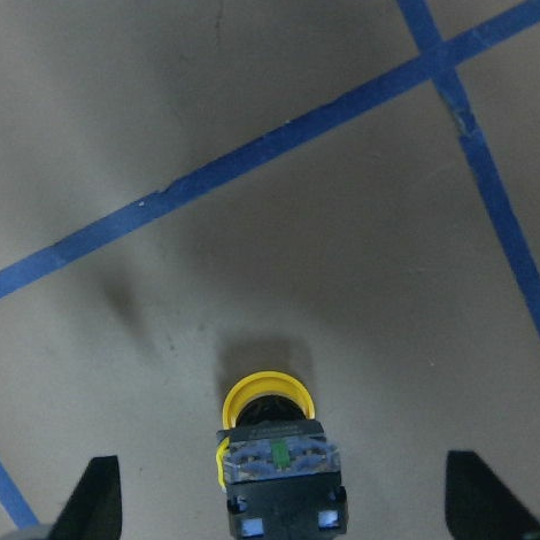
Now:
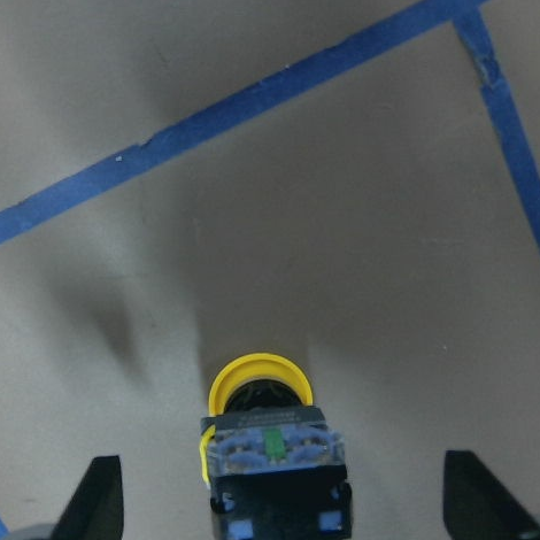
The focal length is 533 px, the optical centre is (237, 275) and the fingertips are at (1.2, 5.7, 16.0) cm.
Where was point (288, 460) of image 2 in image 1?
[292, 467]
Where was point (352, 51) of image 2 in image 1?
[344, 107]
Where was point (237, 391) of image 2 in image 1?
[247, 405]
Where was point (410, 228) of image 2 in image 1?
[399, 258]
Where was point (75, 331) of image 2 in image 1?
[103, 353]
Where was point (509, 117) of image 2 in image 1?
[485, 162]
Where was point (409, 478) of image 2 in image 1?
[403, 480]
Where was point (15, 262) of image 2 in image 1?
[51, 294]
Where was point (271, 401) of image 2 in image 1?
[277, 415]
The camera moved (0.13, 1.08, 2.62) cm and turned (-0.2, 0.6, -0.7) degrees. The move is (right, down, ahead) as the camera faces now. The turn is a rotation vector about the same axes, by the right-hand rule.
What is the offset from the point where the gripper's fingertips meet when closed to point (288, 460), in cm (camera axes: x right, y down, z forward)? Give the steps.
In image 1: (292, 467)
Lens distortion: small
Without the rotation = (292, 467) rotated by (0.2, -0.6, 0.7) degrees = (284, 465)
Disparity in y = 465 − 460 = 5 px, too small to triangulate
Depth ≈ 13.3 cm
Right of the camera = (x − centre x) × depth ÷ focal length = (288 − 237) × 13.3 ÷ 533 = 1.3 cm
Down from the camera = (y − centre y) × depth ÷ focal length = (460 − 275) × 13.3 ÷ 533 = 4.6 cm
From the fingertips = (right, down, depth) − fingertips = (1.3, 4.6, 13.3) − (1.2, 5.7, 16.0) = (0.1, -1.1, -2.7) cm
Would closing now pinch that exact spot? maybe
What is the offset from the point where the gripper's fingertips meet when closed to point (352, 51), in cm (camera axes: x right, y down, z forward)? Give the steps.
In image 1: (344, 107)
Lens distortion: small
Without the rotation = (344, 107) rotated by (0.2, -0.6, 0.7) degrees = (340, 107)
Disparity in y = 107 − 51 = 56 px
Pixels from centre = 107 − 275 = -168 px
Depth = (focal length × move down − pixels from centre × move ahead) ÷ disparity = (533 × 1.08 − (-168) × 2.62) ÷ 56 = (575.64 − (-440.16)) ÷ 56 = 1015.8 ÷ 56 = 18.1 cm
Right of the camera = (x − centre x) × depth ÷ focal length = (352 − 237) × 18.1 ÷ 533 = 3.9 cm
Down from the camera = (y − centre y) × depth ÷ focal length = (51 − 275) × 18.1 ÷ 533 = -7.6 cm
From the fingertips = (right, down, depth) − fingertips = (3.9, -7.6, 18.1) − (1.2, 5.7, 16.0) = (2.7, -13.3, 2.1) cm
Would closing now pinch that exact spot? no
